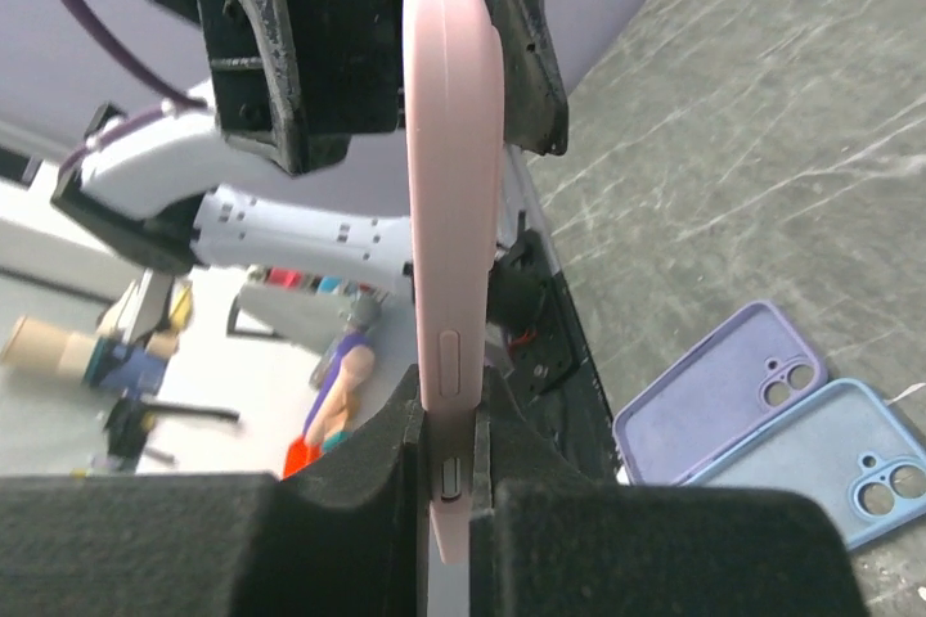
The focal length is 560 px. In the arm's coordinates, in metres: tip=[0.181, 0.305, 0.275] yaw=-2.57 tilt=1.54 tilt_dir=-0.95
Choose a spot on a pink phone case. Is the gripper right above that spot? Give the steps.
Pink phone case: pixel (452, 193)
Spot straight below the gripper: (887, 532)
Gap right in the image ≈ 0.062 m (as if seen from straight overhead; perspective puts the point's pixel left of the landing spot)
Gap up in the image ≈ -0.013 m (as if seen from straight overhead; perspective puts the point's pixel above the landing spot)
Image right, in the arm's axes = (cos(yaw), sin(yaw)) = (cos(-2.57), sin(-2.57)) = (-0.841, -0.541)
Image up, in the arm's axes = (-sin(yaw), cos(yaw)) = (0.541, -0.841)
Move = gap right × image right + gap up × image up = 0.062 × (-0.841, -0.541) + (-0.013) × (0.541, -0.841) = (-0.059, -0.023) m
Goal = tip + move = (0.181, 0.305) + (-0.059, -0.023) = (0.122, 0.282) m
Distance to move = √((-0.059)² + (-0.023)²) = 0.063 m
Lined up (within 0.02 m)? 0.063 ≥ 0.02, so no
